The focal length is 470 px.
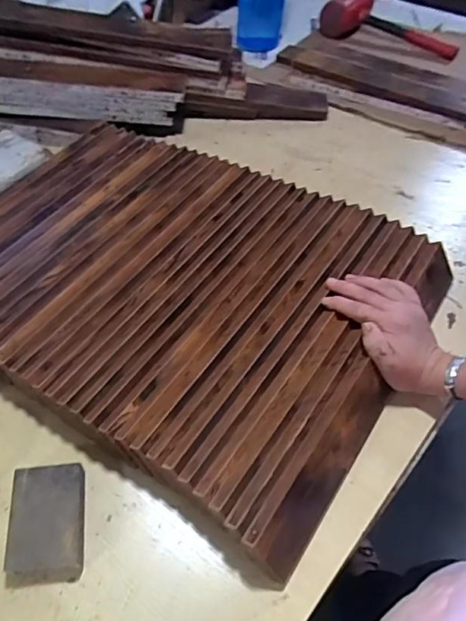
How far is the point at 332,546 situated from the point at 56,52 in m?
0.904

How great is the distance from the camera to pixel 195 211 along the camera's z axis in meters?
0.694

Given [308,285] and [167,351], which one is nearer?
[167,351]

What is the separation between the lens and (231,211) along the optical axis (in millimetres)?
700

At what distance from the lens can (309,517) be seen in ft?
1.506

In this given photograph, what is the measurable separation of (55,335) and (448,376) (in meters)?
0.428

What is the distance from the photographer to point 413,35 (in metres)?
1.276

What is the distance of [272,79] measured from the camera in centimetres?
110.1

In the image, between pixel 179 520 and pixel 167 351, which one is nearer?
pixel 179 520

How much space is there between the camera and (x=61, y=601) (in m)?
0.392

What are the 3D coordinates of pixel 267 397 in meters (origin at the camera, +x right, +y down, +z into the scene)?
(0.035, 0.092, 0.491)

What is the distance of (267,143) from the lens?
892 millimetres

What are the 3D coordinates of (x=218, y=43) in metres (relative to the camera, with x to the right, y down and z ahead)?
(-0.032, -0.462, 0.888)

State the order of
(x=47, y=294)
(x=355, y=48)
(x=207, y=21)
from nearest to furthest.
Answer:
(x=47, y=294) < (x=355, y=48) < (x=207, y=21)

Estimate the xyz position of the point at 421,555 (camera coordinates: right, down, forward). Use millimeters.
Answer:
(600, 792, 1540)

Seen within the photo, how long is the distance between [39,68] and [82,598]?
0.850 m

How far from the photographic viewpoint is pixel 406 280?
623 millimetres

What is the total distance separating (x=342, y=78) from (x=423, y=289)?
63.7 centimetres

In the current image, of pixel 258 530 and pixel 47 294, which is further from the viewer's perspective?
pixel 47 294

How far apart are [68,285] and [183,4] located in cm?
110.6

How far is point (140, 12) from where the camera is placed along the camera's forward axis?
991mm

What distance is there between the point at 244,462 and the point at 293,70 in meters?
0.954

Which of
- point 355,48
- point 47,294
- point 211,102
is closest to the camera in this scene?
point 47,294
